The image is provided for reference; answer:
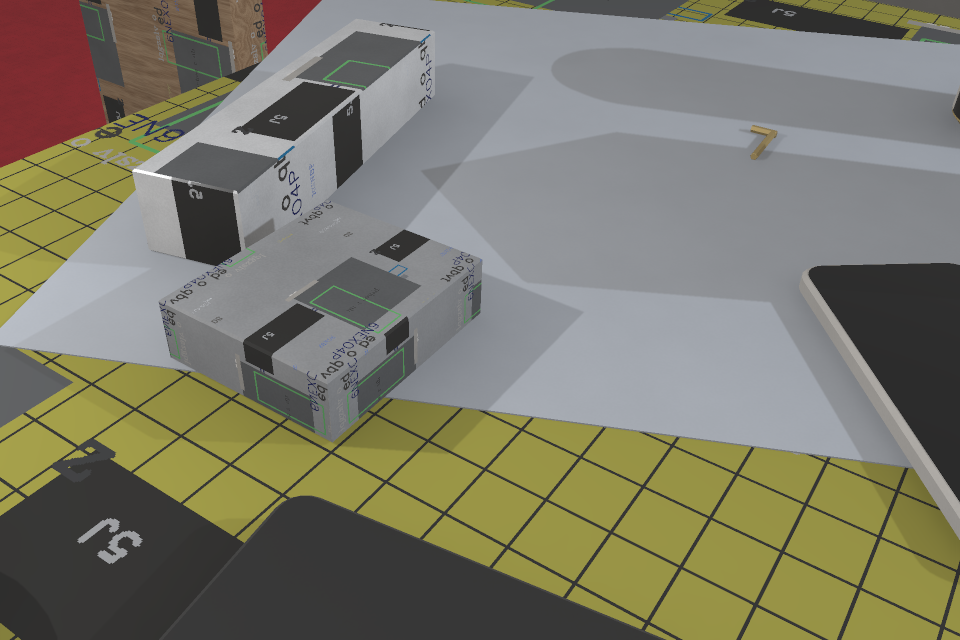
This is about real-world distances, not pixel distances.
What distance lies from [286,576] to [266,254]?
0.130 metres

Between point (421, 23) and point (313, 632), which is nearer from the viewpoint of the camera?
point (313, 632)

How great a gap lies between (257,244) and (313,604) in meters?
0.147

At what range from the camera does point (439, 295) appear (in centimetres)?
30.7

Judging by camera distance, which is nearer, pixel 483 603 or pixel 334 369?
pixel 483 603

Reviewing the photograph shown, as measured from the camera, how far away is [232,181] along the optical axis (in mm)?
340

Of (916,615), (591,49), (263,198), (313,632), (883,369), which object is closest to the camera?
(313,632)

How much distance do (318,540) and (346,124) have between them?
22.1 cm

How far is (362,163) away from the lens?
0.430 m

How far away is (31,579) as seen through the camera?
0.240m

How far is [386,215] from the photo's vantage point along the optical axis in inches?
15.56

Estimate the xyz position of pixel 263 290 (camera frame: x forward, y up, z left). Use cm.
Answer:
(30.4, 1.0, 7.2)

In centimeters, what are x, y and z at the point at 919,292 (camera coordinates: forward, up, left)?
(34.5, 1.0, -16.6)

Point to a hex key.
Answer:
(766, 140)

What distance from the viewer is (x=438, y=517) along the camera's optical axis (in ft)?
0.856

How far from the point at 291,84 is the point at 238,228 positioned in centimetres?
10.2

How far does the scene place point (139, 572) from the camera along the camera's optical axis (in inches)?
9.54

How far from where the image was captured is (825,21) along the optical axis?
2.050ft
